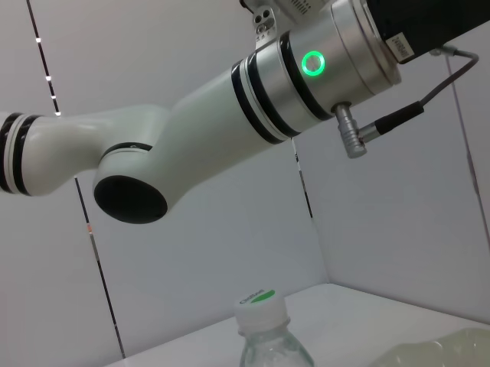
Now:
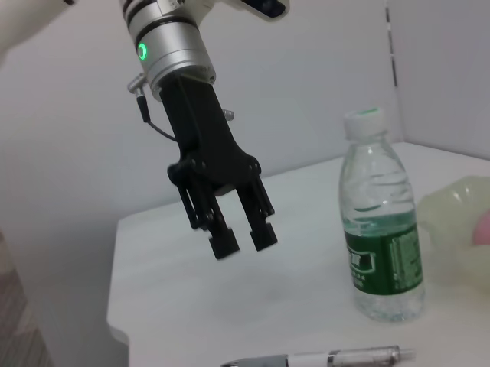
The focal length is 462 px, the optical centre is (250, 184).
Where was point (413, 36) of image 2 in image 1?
[324, 177]
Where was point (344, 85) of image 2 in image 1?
[262, 226]
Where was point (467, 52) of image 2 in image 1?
[378, 193]
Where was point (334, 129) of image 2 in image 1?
[255, 274]
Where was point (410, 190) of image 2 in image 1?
out of view
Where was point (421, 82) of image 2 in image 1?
[338, 222]
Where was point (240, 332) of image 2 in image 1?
out of view
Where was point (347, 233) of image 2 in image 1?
out of view
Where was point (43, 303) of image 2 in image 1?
out of view
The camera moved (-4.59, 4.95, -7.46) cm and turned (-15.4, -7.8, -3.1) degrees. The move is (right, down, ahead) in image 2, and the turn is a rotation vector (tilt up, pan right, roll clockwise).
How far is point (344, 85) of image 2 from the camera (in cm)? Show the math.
Match in image 1: (262, 226)
Lens distortion: small
With the camera's turn undone = (262, 226) rotated by (15.4, 7.8, 3.1) degrees = (328, 103)
Shift in y = 103 − 85 = 18 px
Pixels from centre = 103 − 184 = -81 px
Depth = (focal length × move down − pixels from centre × move ahead) / shift = (462 × 4.95 − (-81) × (-7.46)) / 18 = (2286.9 − 604.26) / 18 = 1682.64 / 18 = 93.5 cm
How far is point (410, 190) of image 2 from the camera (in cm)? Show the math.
Match in image 1: out of view, so can't triangulate
Estimated depth ≈ 37.4 cm
